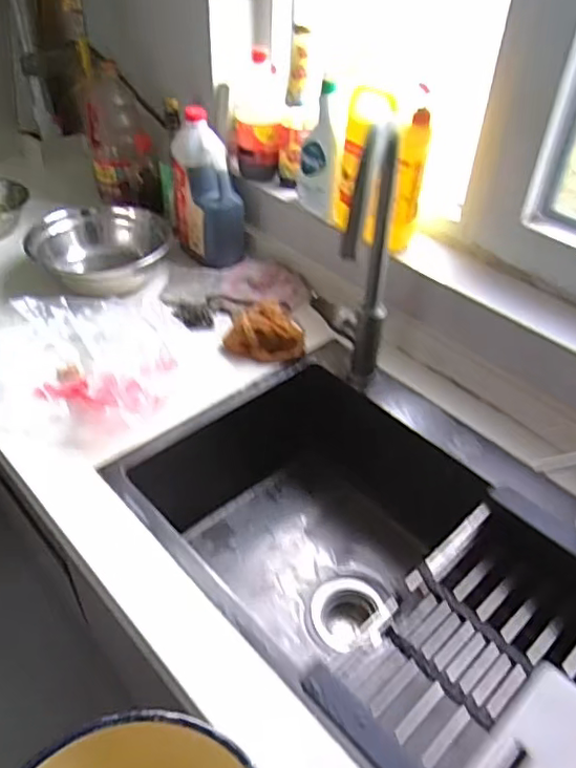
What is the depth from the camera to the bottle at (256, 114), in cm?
114.8
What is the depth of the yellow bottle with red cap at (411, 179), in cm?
92.5
